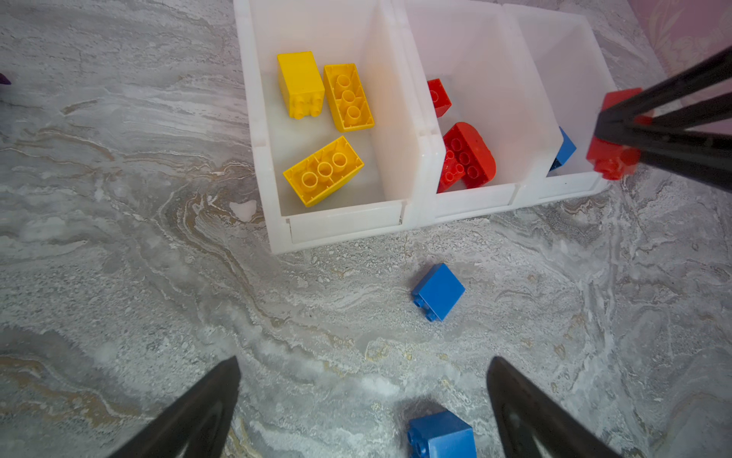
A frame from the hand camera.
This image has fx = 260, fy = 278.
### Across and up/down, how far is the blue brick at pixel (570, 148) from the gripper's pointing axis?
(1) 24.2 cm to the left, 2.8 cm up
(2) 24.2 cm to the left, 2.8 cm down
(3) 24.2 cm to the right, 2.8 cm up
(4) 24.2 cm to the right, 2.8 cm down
3

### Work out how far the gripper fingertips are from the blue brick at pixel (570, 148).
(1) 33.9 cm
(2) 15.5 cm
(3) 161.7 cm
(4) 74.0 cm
1

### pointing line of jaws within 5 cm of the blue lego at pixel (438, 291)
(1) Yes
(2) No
2

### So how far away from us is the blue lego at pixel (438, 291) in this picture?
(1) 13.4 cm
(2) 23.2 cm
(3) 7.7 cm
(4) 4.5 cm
2

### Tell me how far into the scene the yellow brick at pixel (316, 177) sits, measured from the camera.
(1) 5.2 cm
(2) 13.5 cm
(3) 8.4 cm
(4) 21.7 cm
4

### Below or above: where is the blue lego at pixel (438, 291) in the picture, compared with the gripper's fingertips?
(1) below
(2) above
2

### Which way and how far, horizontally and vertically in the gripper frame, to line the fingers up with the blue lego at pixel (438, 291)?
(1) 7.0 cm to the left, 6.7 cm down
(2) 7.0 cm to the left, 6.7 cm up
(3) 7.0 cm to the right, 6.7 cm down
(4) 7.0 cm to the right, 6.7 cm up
3

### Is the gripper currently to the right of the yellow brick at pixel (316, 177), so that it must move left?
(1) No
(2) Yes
2

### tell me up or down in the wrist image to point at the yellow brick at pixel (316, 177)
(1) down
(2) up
2

